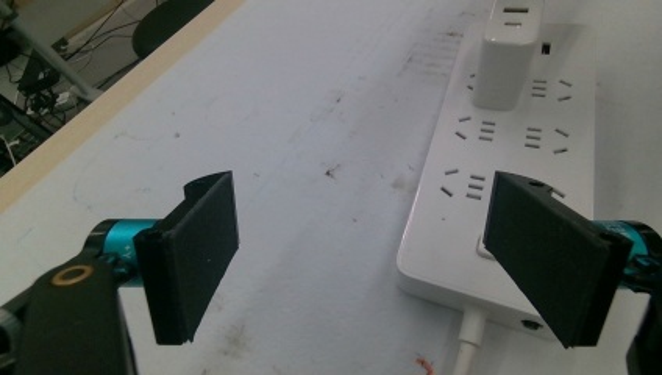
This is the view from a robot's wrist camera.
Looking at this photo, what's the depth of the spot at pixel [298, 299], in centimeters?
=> Roughly 20.3 cm.
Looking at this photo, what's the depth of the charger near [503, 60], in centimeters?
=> Roughly 18.6 cm.
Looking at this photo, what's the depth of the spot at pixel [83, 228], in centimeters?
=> Roughly 26.8 cm.
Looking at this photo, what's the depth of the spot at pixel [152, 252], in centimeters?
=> Roughly 6.9 cm.
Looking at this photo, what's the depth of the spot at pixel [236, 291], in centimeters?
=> Roughly 21.3 cm.
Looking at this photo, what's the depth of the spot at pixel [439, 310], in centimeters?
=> Roughly 18.4 cm.
